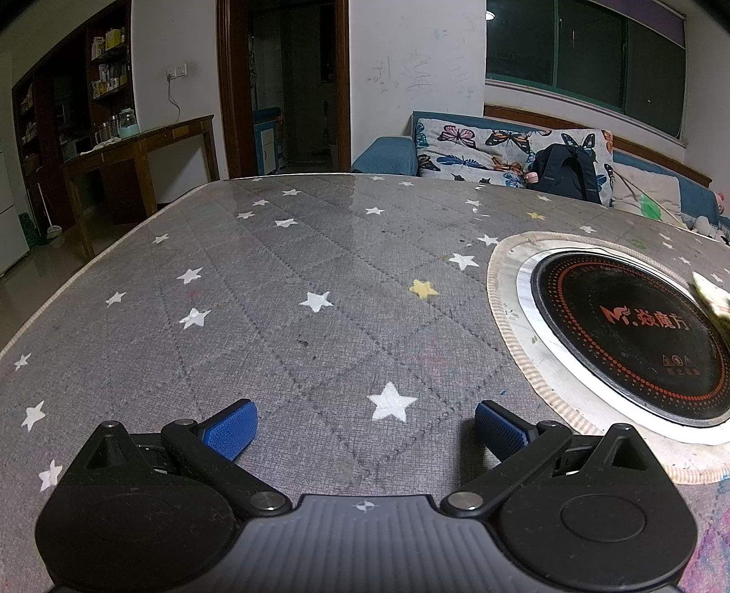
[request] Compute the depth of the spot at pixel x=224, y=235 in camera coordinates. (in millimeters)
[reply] about 333 millimeters
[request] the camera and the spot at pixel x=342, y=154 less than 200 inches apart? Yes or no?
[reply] yes
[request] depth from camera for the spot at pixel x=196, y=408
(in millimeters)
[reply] about 158 millimeters
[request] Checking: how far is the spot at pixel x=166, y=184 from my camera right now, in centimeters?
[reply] about 212.3 centimeters
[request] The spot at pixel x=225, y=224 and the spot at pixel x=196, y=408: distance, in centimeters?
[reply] about 26.7 centimeters
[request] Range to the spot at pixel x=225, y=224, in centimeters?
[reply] about 36.0 centimeters
